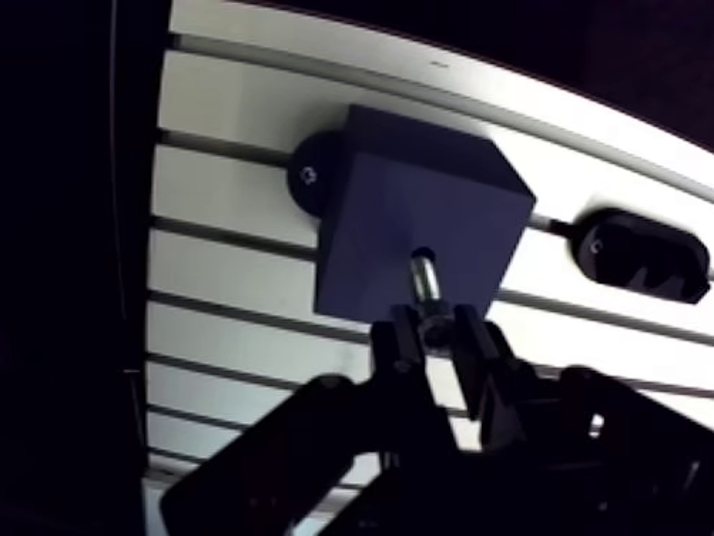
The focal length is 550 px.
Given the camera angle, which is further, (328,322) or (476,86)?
(328,322)

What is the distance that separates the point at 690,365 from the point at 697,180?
15.7 centimetres

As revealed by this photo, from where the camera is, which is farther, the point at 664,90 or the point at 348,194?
the point at 664,90

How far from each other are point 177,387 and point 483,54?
0.279 meters

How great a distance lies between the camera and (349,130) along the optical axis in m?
0.223

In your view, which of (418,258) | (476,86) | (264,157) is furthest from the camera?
(264,157)

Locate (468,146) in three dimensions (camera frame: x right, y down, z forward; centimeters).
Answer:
(5.1, -5.6, 24.3)

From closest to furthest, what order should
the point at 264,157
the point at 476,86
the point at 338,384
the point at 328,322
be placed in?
the point at 338,384
the point at 476,86
the point at 264,157
the point at 328,322

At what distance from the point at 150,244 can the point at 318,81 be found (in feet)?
0.430

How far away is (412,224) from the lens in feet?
0.694

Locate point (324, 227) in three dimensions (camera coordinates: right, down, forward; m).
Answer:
(-0.014, -0.017, 0.234)

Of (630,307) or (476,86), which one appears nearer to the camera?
(476,86)

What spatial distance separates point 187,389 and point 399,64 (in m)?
0.248

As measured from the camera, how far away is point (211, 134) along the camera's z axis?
261mm

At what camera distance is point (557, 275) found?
0.311 metres

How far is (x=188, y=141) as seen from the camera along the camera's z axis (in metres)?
0.268

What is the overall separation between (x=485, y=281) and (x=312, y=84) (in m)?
0.122

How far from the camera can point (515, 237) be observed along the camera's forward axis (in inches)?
8.50

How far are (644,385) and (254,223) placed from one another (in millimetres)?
305

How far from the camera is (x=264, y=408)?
361 millimetres

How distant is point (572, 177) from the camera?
27.8 cm

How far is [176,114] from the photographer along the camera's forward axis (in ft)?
0.833

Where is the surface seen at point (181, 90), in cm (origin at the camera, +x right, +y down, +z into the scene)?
(-8.5, -8.7, 24.8)
